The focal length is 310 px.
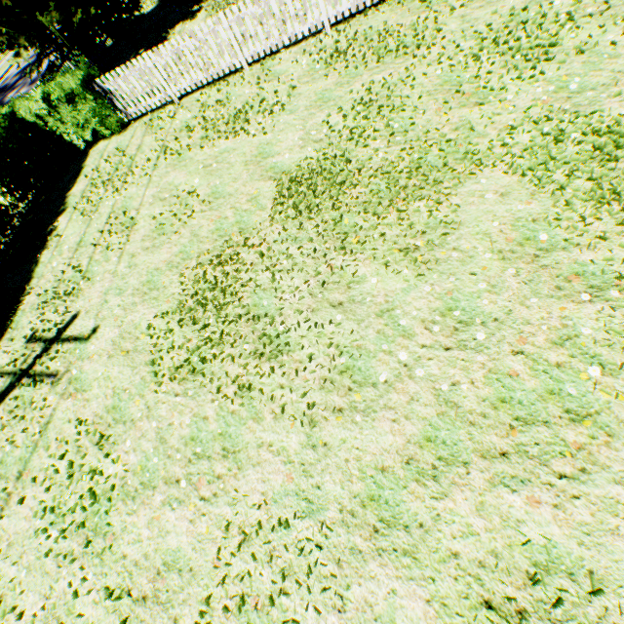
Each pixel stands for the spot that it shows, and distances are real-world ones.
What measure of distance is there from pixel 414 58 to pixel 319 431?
25.6ft

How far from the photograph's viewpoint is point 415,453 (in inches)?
135

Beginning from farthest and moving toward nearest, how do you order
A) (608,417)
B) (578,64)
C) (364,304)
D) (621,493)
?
1. (578,64)
2. (364,304)
3. (608,417)
4. (621,493)

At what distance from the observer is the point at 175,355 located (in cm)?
525

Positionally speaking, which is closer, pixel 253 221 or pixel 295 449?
pixel 295 449

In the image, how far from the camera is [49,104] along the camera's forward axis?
9422mm

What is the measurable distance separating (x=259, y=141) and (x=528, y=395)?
7246 millimetres

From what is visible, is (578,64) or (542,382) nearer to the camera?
(542,382)

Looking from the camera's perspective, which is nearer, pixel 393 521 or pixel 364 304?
pixel 393 521

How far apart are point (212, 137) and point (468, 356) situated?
7.94 metres

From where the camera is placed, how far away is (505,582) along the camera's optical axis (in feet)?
9.07

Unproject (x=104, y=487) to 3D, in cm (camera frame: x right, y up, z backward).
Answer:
(-304, -257, -458)

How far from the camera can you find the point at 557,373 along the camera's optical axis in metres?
3.32

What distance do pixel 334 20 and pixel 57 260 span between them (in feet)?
31.9

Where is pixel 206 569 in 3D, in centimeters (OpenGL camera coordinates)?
(-123, -300, -363)

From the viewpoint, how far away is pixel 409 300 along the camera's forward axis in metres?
4.27

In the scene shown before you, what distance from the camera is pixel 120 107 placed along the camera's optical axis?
9953 millimetres

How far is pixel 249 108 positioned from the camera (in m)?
8.23

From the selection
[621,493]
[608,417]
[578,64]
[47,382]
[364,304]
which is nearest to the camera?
[621,493]

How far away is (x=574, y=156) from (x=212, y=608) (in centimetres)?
733

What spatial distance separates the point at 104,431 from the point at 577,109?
8.92 meters

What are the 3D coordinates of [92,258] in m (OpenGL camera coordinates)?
(-5.31, 1.28, -7.54)

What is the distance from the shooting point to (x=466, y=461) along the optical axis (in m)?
3.25
